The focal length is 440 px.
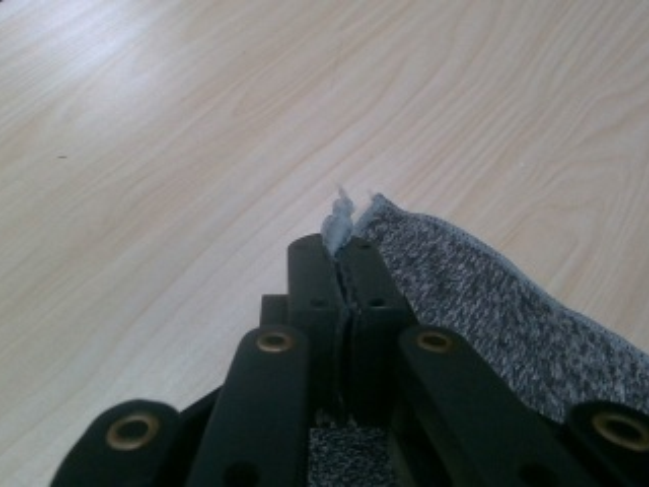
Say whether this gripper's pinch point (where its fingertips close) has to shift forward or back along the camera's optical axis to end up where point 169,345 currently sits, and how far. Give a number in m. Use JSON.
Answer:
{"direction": "forward", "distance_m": 0.082}

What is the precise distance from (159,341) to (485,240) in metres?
0.17

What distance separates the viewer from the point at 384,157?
0.834 feet

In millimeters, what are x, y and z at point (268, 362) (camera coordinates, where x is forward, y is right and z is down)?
(69, -9, 19)

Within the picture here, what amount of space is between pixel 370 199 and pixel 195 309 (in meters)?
0.11

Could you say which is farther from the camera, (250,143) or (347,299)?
(250,143)

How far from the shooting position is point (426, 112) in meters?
0.27

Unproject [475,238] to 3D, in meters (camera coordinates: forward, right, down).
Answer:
(0.232, 0.076, -0.003)

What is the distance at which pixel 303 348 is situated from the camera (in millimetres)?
73

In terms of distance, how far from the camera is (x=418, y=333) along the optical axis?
3.11 inches

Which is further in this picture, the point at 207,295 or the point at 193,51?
the point at 193,51

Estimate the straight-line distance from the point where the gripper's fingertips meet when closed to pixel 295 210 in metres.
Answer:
0.12

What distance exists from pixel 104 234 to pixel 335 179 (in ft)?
0.41

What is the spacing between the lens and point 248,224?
22.6 cm

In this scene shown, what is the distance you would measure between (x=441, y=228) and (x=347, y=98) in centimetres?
9.9

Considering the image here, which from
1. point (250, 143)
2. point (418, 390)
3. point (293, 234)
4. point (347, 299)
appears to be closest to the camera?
point (418, 390)

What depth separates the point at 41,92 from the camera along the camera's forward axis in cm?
24.5

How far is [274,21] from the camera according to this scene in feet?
0.95

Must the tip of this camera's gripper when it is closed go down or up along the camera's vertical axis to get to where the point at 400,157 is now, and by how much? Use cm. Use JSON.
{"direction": "up", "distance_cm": 5.7}

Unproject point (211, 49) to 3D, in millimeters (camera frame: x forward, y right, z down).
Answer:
(274, -72, -123)

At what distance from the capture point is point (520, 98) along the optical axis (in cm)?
28.4

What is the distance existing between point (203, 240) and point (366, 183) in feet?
0.30

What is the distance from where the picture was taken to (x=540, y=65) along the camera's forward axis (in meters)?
0.30

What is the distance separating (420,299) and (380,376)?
133mm

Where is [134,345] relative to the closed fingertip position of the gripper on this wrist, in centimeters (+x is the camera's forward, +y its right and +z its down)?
(8.0, -8.6, 3.9)

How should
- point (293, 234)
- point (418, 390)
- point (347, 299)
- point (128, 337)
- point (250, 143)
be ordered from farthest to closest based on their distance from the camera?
1. point (250, 143)
2. point (293, 234)
3. point (128, 337)
4. point (347, 299)
5. point (418, 390)

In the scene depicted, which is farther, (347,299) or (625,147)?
(625,147)
